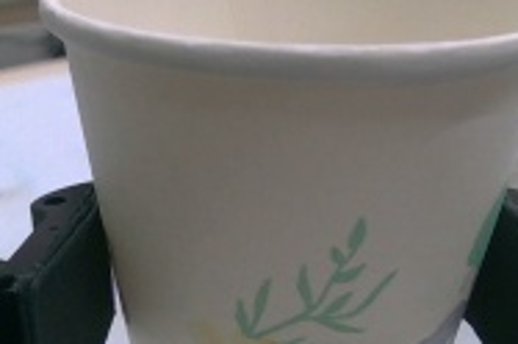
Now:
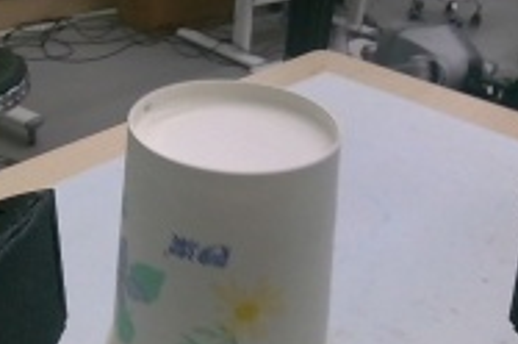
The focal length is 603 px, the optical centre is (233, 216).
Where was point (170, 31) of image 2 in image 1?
hidden
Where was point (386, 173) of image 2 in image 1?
out of view
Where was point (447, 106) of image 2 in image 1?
out of view
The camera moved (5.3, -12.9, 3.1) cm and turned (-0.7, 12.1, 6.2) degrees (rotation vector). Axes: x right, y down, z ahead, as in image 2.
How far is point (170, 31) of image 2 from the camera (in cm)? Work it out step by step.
Match in image 1: hidden, so can't triangulate
Depth ≈ 258.0 cm
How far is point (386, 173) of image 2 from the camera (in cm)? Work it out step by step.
Match in image 1: out of view, so can't triangulate
Depth ≈ 49.6 cm
